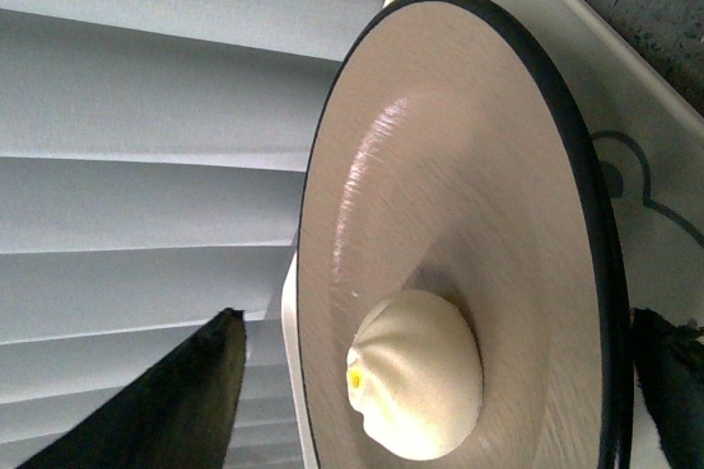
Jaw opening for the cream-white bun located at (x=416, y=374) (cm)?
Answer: Around 4.6 cm across.
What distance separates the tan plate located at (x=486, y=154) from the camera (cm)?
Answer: The tan plate located at (x=486, y=154) sits about 16.5 cm away.
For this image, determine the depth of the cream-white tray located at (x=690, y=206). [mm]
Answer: 126 mm, roughly.
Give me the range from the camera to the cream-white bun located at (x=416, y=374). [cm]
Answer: 16.1 cm, roughly.
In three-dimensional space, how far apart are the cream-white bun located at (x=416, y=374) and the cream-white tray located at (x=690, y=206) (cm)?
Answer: Straight line: 9.2 cm.
